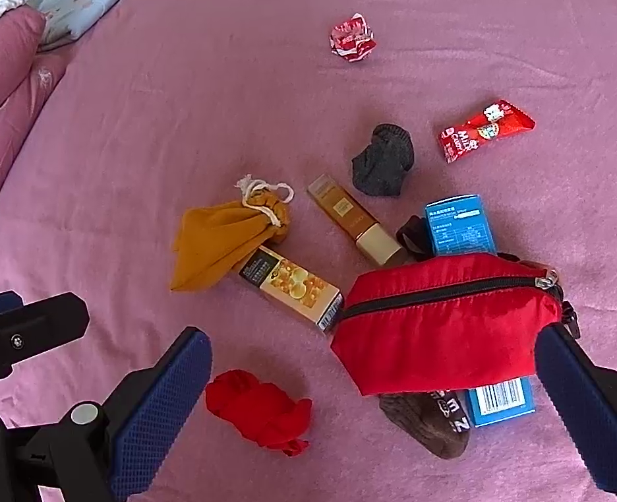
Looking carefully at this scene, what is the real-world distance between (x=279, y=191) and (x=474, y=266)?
9.29 inches

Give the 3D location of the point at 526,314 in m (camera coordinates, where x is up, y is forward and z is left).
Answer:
(-0.043, 0.224, -0.134)

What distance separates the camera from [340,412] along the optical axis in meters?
0.32

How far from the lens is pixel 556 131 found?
1.175 feet

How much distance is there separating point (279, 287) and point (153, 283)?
0.18m

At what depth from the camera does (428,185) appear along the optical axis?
38.0 centimetres

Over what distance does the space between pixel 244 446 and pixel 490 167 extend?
35.3cm

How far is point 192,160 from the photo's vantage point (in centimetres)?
50.4

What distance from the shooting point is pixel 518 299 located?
231 mm

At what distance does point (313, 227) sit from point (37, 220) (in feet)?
1.64

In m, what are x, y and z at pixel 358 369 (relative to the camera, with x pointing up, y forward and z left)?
(-0.088, 0.287, -0.035)

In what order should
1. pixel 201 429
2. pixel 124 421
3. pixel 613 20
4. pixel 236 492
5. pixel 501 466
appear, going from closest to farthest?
pixel 124 421 → pixel 501 466 → pixel 236 492 → pixel 201 429 → pixel 613 20

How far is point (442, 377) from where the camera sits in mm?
245

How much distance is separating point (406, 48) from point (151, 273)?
428 millimetres

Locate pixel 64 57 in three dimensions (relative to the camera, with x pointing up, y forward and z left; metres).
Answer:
(0.481, 0.842, 0.676)

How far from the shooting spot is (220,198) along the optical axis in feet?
1.51

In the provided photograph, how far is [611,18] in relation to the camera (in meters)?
0.40

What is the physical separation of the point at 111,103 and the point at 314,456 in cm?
66.1

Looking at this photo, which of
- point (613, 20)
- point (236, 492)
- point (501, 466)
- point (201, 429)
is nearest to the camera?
point (501, 466)

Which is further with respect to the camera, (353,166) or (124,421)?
(353,166)

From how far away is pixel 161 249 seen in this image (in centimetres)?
45.6

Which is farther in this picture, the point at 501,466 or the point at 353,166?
the point at 353,166

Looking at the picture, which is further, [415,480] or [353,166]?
[353,166]
